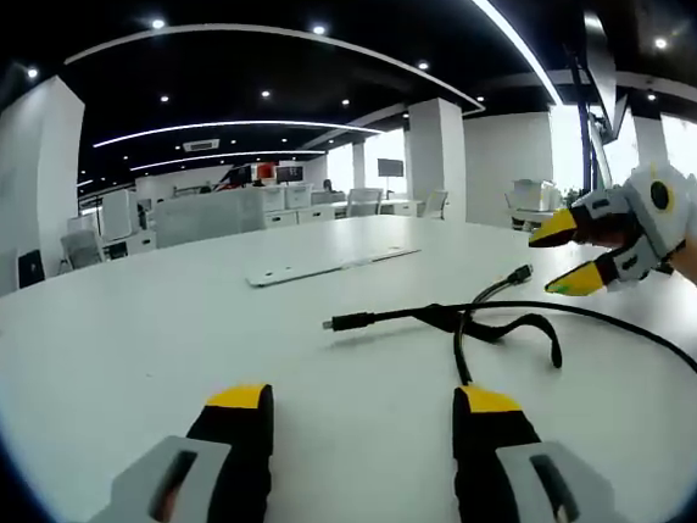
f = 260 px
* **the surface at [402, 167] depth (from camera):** 4.64 metres.
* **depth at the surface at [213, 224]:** 0.87 metres.
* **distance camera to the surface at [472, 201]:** 5.02 metres.
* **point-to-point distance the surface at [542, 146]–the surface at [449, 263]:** 4.98 metres.
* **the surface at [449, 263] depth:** 0.36 metres.
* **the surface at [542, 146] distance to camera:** 3.35 metres.
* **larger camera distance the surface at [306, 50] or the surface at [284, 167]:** The surface at [284, 167].
